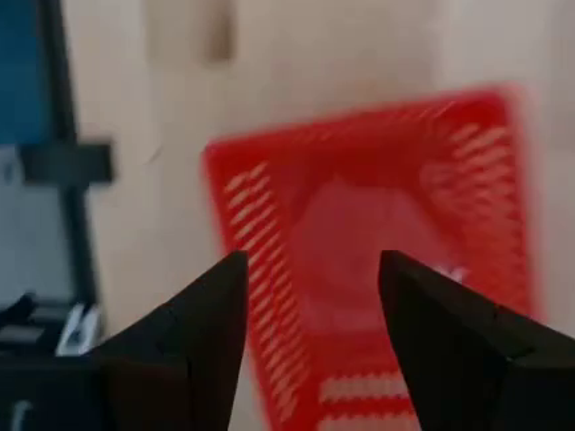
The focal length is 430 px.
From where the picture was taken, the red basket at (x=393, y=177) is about 210 mm away.
